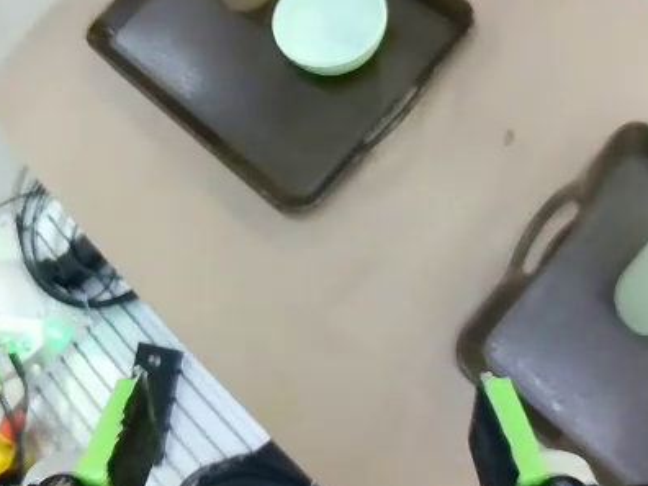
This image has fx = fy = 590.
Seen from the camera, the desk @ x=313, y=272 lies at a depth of 55.5 cm.
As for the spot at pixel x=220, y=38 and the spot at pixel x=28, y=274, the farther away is the spot at pixel x=28, y=274.
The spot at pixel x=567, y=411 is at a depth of 46.9 cm.
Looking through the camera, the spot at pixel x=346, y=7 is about 55.9 cm away.
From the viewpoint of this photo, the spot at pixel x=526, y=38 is 56.7 cm away.
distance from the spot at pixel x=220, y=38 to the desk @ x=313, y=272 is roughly 29.4 cm
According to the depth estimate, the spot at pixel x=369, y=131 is 57.2 cm from the camera.
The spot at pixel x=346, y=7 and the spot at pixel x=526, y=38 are 18.9 cm apart.
